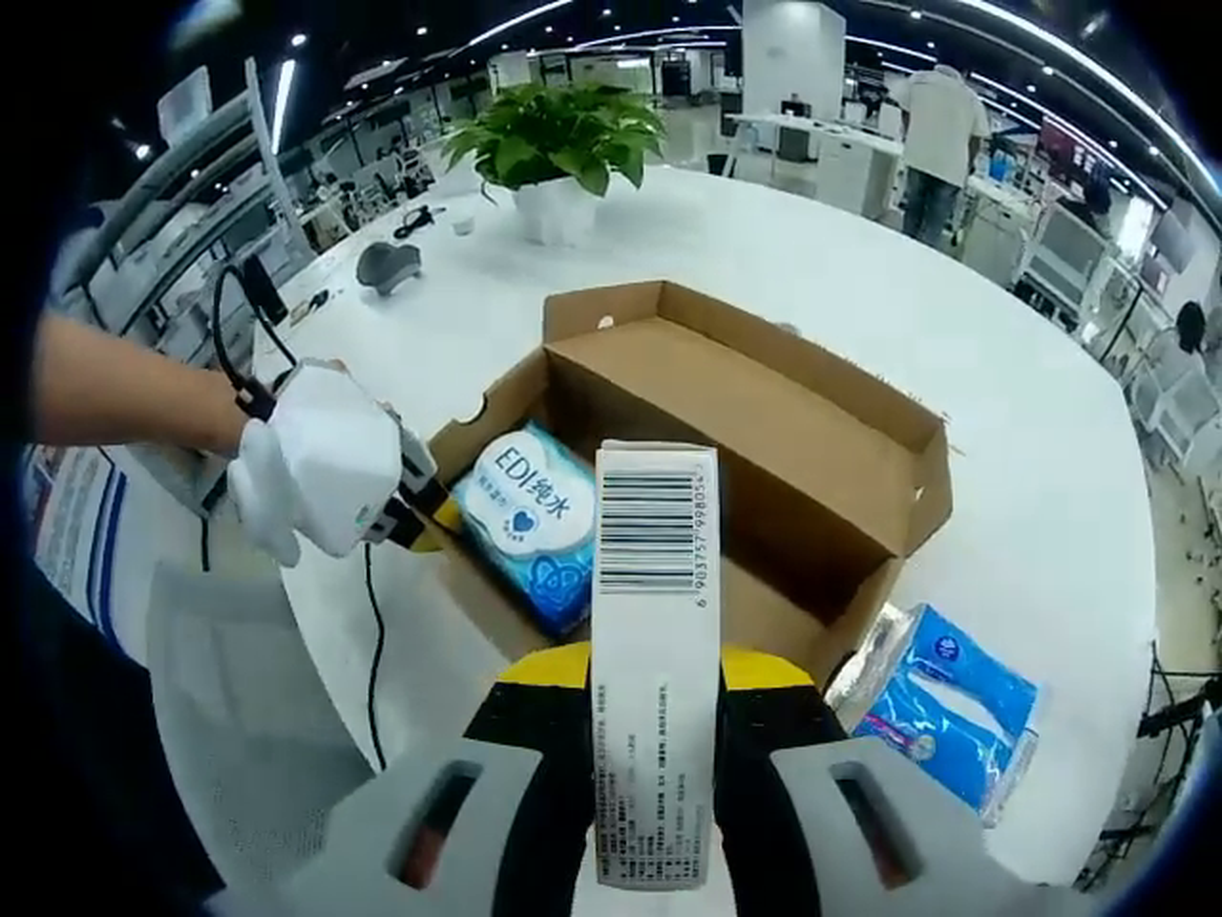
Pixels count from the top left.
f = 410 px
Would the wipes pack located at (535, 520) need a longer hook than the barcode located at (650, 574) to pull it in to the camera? yes
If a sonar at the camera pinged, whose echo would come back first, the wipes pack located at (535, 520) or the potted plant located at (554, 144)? the wipes pack
